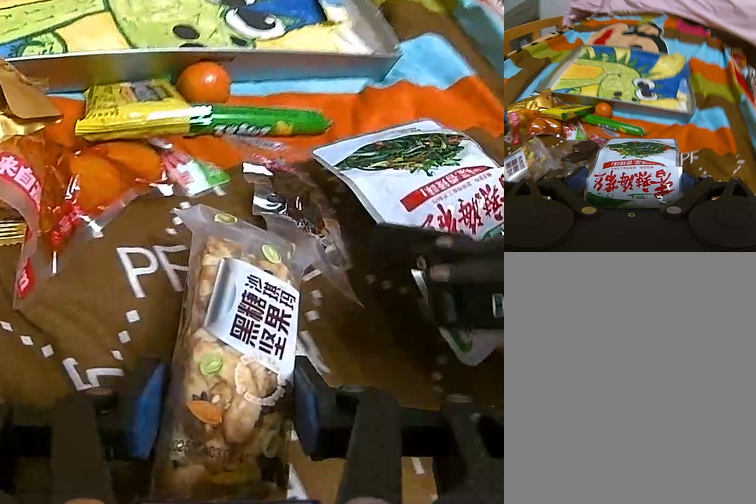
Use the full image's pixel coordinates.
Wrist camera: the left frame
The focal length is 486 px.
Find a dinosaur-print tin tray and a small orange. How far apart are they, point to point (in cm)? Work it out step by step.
Dinosaur-print tin tray: at (158, 66), depth ≈ 28.0 cm
Small orange: at (202, 80), depth ≈ 28.1 cm
Offset across the image ≈ 2.9 cm
Depth offset = 28.1 - 28.0 = 0.1 cm
Distance = √(offset across the image² + depth offset²) = √(2.9² + 0.1²) = 2.9 cm
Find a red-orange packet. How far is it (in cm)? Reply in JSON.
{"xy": [67, 184], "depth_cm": 19.0}
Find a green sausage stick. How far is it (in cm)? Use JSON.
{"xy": [263, 122], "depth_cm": 29.4}
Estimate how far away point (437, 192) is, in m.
0.214
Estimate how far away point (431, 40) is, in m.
0.386
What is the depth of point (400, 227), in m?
0.193
